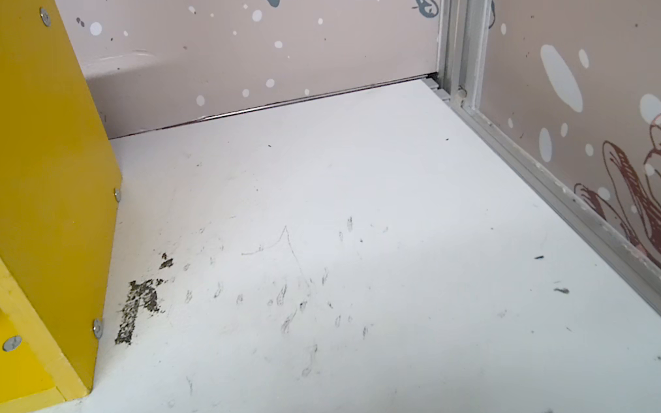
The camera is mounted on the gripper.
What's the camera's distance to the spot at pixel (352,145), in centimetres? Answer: It's about 38.9 centimetres away.
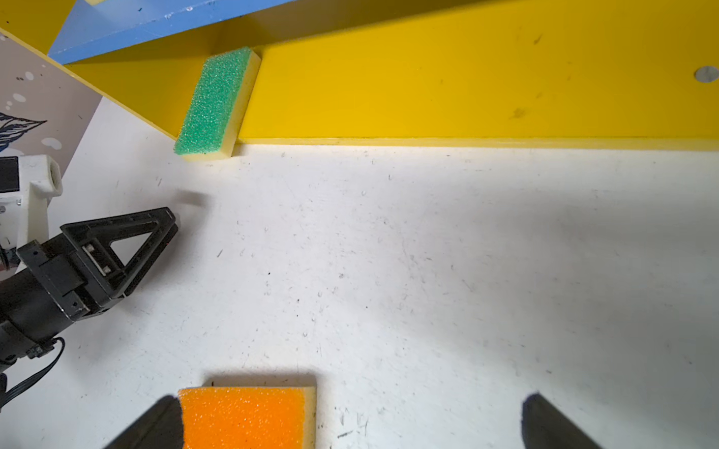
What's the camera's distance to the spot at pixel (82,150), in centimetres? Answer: It's about 55.2 centimetres away.
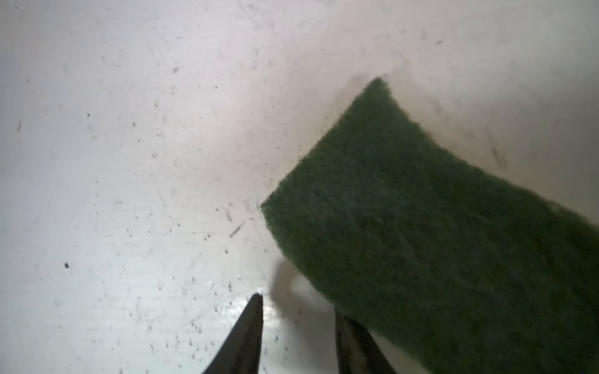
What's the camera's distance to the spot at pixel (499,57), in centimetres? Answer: It's about 8.7 centimetres away.
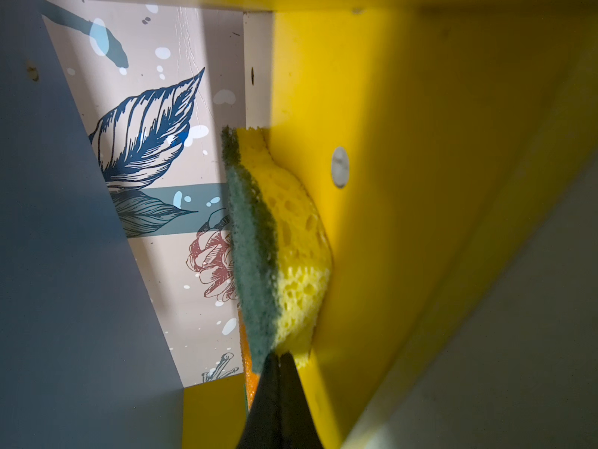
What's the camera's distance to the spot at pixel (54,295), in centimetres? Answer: It's about 13.7 centimetres away.
